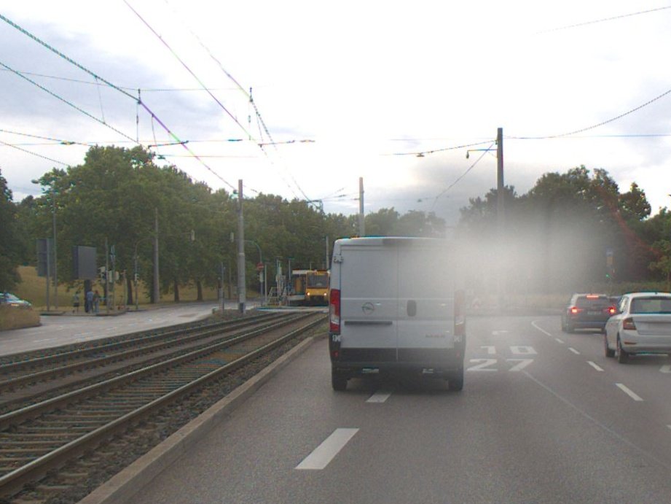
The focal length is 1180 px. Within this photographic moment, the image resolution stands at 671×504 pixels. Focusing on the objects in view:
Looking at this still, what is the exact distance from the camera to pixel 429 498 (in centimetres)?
811

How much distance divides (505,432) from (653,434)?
1.51 m

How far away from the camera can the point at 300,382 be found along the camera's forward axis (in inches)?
700

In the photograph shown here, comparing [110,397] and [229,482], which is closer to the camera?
[229,482]

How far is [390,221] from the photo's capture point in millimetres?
16626

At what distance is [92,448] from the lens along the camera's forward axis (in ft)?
37.1

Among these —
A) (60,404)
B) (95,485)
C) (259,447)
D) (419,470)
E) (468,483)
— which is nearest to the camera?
(95,485)

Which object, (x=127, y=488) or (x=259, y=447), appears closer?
(x=127, y=488)

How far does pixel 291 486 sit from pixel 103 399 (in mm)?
8644

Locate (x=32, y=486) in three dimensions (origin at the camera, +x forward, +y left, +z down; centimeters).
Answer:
(911, 230, 170)

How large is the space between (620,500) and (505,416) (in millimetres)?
5086

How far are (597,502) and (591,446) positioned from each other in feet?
9.72

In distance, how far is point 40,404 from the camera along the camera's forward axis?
50.3 ft

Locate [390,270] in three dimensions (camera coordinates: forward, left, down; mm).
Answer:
(16633, -778, 256)

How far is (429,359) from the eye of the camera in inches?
647

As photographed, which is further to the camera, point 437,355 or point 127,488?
point 437,355

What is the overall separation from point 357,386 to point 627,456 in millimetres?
7239

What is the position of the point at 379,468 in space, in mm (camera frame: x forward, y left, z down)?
(9383, -354, 1653)

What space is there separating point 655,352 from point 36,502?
19223 mm

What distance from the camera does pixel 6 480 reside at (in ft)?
29.8

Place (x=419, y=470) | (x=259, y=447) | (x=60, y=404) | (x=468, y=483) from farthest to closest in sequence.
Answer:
(x=60, y=404) → (x=259, y=447) → (x=419, y=470) → (x=468, y=483)

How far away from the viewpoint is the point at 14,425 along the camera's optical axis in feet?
44.3

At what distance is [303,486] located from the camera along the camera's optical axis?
8.60 meters
